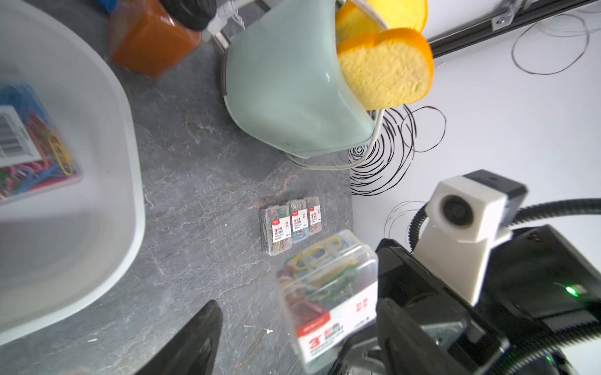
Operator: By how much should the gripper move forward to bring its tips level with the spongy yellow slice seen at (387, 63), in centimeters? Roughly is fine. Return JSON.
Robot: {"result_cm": 18}
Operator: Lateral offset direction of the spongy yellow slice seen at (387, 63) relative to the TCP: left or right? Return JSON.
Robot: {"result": "right"}
